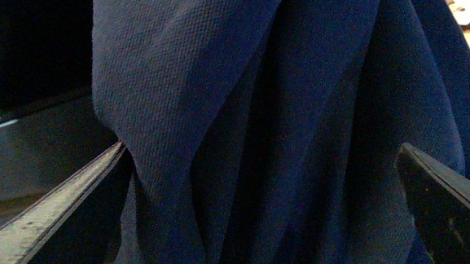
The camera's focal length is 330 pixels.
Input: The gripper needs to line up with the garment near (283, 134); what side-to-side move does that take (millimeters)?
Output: 8 millimeters right
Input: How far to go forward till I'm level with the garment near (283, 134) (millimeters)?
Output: 9 millimeters
